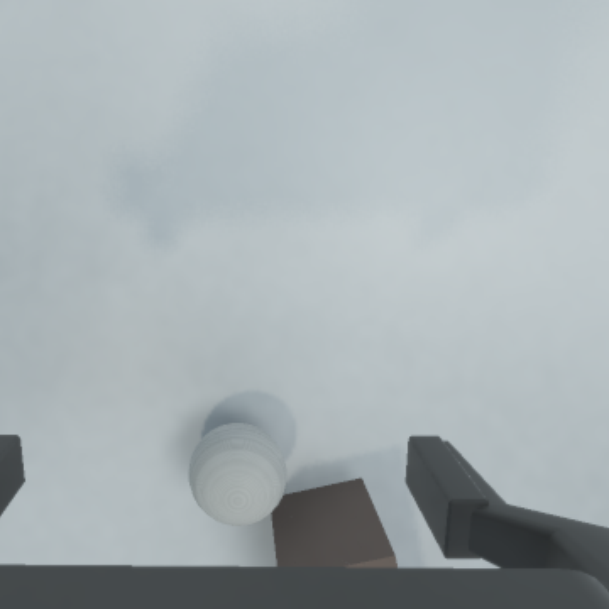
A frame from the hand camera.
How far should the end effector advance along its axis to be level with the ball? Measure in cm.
7.0 cm or so.

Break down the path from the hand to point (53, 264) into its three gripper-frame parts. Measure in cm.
Should be 7.1 cm left, 2.7 cm up and 10.7 cm forward.

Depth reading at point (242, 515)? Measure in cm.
It's about 20.5 cm away.

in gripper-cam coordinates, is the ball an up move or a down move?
The answer is down.

